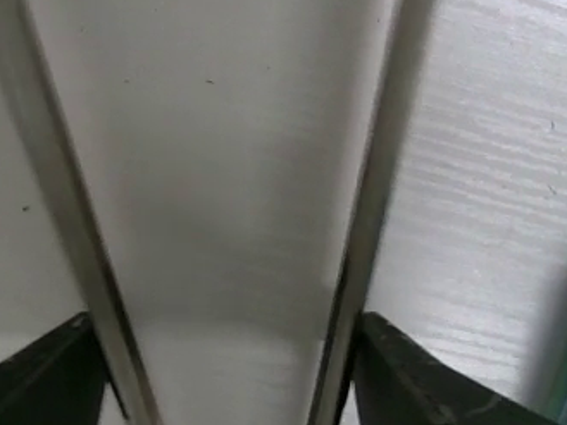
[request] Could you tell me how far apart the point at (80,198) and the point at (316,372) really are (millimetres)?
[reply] about 65 mm
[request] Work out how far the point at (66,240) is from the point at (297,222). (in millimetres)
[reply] about 50 mm
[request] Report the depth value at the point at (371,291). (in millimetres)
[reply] about 147 mm
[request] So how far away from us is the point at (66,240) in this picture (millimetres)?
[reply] about 142 mm
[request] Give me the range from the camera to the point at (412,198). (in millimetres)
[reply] about 141 mm
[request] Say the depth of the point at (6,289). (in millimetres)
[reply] about 146 mm
